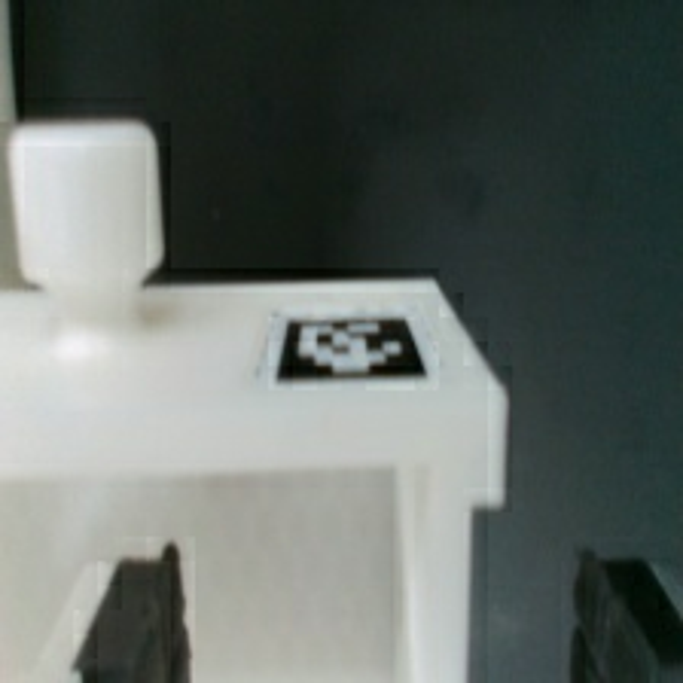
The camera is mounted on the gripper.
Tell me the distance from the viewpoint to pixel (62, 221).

2.5 inches

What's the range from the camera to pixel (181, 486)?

3.9 inches

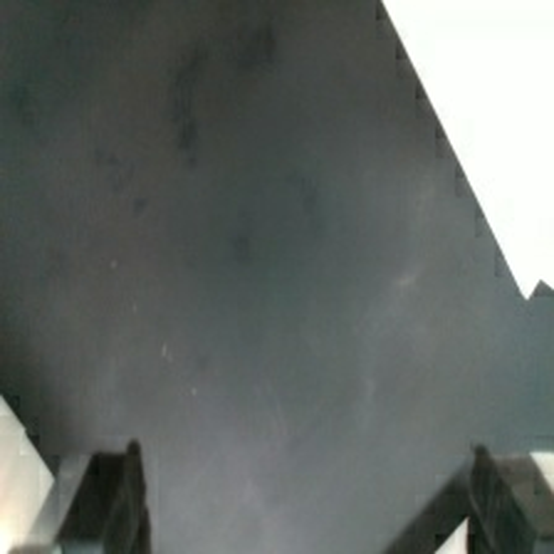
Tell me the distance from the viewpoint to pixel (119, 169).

5.7 inches

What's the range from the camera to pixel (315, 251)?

6.4 inches

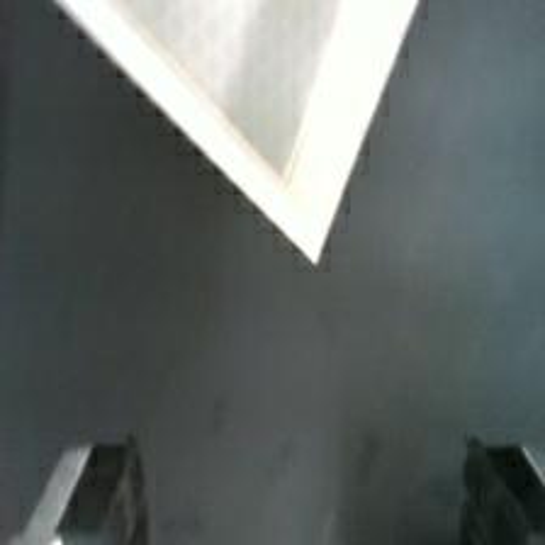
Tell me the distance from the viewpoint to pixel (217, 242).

5.7 inches

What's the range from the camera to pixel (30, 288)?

5.4 inches

